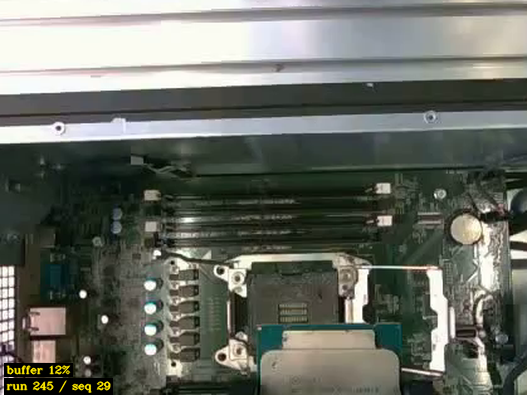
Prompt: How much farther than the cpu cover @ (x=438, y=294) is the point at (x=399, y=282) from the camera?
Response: 4.7 cm

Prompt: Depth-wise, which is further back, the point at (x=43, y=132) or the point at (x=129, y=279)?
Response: the point at (x=129, y=279)

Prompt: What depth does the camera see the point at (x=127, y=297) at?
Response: 33.4 cm

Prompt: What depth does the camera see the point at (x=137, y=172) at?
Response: 33.2 cm

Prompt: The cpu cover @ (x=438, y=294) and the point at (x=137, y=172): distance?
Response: 20.1 cm

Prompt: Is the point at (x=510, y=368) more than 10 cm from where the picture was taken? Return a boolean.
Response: true

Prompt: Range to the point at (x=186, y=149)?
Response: 27.8 cm

